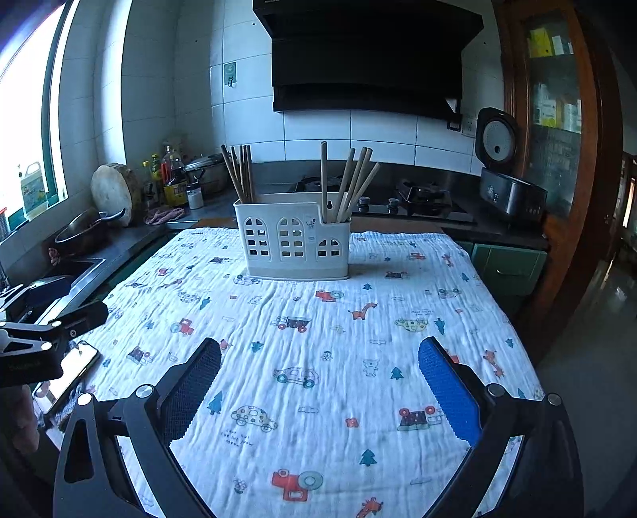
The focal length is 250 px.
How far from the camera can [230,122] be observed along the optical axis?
3.465ft

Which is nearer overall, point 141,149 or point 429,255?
point 429,255

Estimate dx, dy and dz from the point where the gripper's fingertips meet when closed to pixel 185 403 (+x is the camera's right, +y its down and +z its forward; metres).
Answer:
(-0.050, 0.012, -0.057)

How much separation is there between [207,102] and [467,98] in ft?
4.460

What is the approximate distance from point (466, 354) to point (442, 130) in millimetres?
1138

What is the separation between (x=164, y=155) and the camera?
93.1 cm

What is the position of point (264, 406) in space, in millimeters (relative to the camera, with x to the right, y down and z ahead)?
(-58, 145, 232)

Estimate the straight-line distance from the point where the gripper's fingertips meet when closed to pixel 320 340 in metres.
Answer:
0.194

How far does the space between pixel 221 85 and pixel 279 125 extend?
0.417 metres

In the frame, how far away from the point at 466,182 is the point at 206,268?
4.088ft

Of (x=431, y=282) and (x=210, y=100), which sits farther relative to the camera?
(x=210, y=100)

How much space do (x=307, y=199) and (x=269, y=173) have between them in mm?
866

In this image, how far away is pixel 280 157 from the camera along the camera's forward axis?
1.149 metres

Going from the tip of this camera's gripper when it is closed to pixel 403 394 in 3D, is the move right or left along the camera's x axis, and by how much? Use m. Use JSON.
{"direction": "right", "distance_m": 0.095}

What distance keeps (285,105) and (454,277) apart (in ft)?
3.365

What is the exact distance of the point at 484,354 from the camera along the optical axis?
26.8 cm

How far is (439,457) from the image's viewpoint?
6.55 inches

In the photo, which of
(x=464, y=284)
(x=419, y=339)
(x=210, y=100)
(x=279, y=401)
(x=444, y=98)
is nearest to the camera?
(x=279, y=401)

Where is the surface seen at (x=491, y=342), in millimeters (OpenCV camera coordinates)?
(257, 105, 285)

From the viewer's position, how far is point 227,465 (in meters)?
0.169

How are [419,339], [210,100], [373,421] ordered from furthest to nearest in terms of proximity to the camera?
1. [210,100]
2. [419,339]
3. [373,421]

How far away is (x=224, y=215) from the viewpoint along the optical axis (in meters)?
0.814

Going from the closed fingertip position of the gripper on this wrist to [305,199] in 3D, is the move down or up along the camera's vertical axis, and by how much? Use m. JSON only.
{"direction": "up", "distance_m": 0.163}

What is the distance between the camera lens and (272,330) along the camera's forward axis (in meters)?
0.333

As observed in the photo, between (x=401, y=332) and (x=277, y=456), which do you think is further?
(x=401, y=332)

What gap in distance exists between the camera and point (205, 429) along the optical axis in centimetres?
20.1

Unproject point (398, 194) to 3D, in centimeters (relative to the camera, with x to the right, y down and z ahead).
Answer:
(35.4, -33.7, 100.1)
